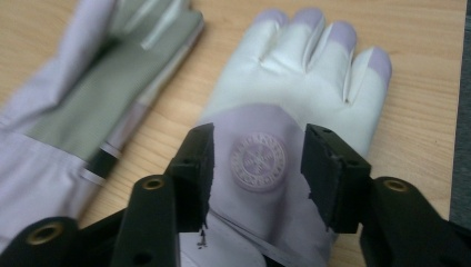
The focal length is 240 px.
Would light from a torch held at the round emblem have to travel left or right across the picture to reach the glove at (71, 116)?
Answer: left
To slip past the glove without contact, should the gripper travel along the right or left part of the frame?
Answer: right
